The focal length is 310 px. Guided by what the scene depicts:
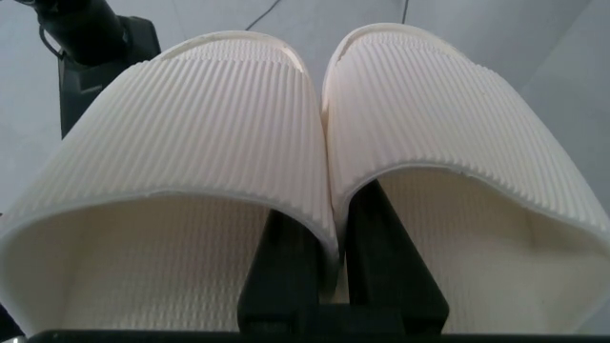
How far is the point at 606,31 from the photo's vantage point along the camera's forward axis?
0.262 m

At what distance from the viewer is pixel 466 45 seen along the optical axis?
0.425m

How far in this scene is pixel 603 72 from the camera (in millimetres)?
275

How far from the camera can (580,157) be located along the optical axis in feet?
1.067
